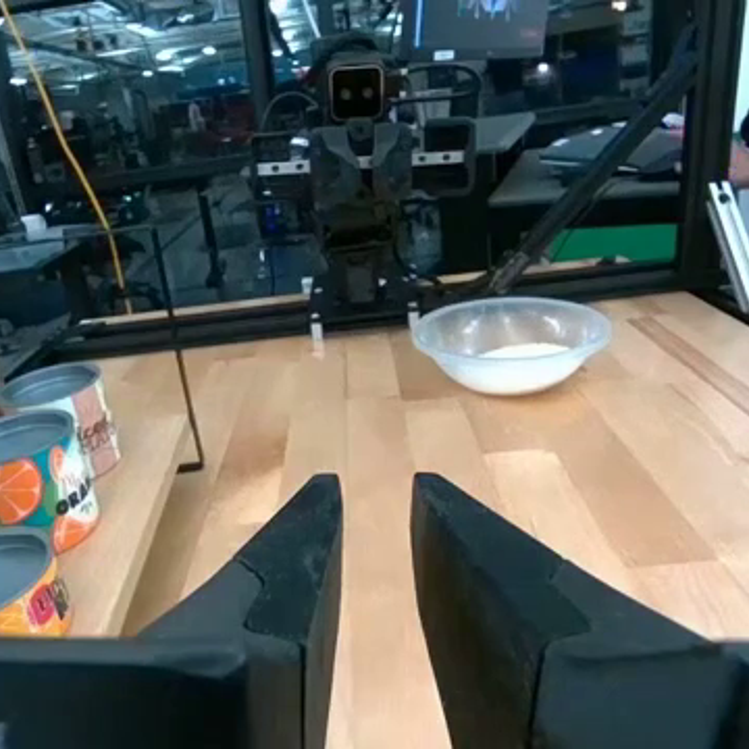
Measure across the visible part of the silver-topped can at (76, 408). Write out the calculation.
True size ≈ 7.3 cm
Edges: (27, 373), (118, 438)
Apparent size = √((118 − 27)² + (438 − 373)²) = 112 px
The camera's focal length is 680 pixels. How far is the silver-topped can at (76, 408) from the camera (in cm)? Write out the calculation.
Depth = focal length × true size / apparent size = 680 × 7.3 / 112 = 44.3 cm
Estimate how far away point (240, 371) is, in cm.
67.9
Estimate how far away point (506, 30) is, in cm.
117.5
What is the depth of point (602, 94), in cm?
330.5
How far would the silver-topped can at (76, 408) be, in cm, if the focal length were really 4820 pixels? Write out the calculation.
Depth = focal length × true size / apparent size = 4820 × 7.3 / 112 = 314.2 cm
